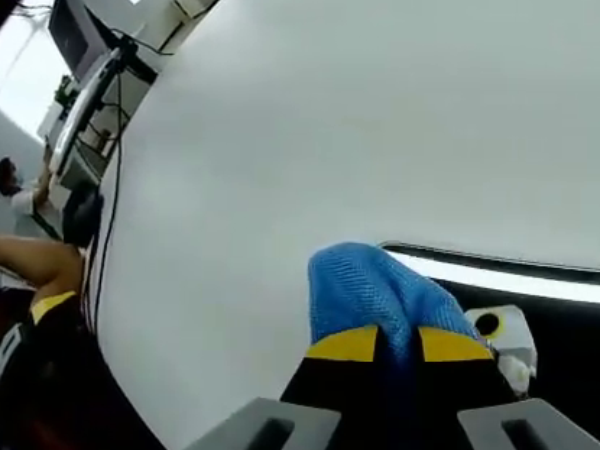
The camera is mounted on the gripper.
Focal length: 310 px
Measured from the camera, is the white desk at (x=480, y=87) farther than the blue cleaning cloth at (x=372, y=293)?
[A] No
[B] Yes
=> [B]
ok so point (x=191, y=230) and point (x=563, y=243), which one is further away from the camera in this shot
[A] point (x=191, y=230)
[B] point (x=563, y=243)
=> [A]
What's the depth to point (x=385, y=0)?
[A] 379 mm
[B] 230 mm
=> [B]
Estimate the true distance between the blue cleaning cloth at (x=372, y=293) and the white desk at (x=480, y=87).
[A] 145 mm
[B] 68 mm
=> [A]
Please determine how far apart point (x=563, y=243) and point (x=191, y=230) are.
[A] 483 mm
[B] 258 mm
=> [B]
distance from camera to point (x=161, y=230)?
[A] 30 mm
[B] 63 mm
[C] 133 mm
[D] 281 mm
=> [D]
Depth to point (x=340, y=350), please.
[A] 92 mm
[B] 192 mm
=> [A]
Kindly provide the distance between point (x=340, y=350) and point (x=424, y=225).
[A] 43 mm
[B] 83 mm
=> [B]
